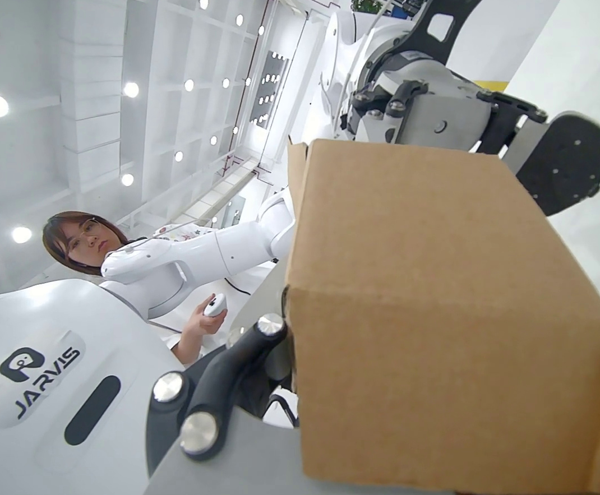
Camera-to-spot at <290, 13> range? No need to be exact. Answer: 5.6 metres
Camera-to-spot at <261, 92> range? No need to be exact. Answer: 6.4 metres
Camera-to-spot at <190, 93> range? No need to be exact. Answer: 5.1 metres
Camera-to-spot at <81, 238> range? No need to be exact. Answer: 0.8 metres
